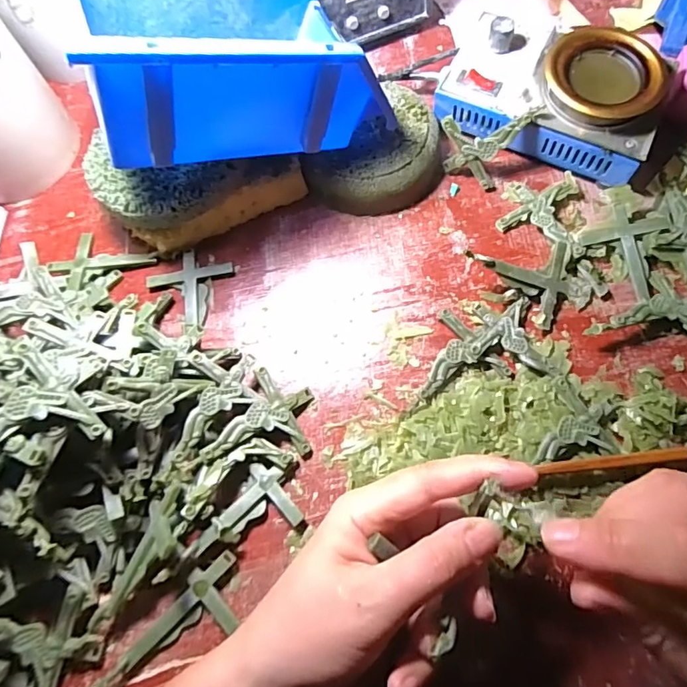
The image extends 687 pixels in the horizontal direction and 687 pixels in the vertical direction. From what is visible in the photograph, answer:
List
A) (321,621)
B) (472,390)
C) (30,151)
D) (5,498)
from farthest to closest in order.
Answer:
(30,151)
(472,390)
(5,498)
(321,621)

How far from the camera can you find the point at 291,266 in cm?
35.0

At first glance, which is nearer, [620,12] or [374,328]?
[374,328]

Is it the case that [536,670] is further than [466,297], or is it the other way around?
[466,297]

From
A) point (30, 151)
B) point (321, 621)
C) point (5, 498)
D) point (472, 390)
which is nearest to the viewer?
point (321, 621)

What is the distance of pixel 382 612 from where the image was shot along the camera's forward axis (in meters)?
0.21

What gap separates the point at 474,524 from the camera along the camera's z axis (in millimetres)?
227

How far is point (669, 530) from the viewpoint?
0.542 ft

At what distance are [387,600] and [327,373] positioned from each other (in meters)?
0.14

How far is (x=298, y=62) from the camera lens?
24.5cm

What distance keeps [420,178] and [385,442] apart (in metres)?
0.18

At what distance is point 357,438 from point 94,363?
0.15m

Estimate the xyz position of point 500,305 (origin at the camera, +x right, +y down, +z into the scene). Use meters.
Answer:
(0.105, -0.027, 0.321)

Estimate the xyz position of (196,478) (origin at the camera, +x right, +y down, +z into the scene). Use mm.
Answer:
(-79, 72, 297)

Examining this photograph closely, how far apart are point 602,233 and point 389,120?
162 mm

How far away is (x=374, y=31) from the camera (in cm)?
37.7

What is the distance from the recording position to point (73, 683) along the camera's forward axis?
29.8 centimetres

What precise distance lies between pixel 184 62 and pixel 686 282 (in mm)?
327

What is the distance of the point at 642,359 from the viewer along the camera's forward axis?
30.3 centimetres

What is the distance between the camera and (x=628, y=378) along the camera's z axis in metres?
0.30

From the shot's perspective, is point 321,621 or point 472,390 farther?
point 472,390

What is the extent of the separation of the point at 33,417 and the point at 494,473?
0.21m

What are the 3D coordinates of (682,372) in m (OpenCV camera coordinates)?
(0.214, 0.017, 0.298)
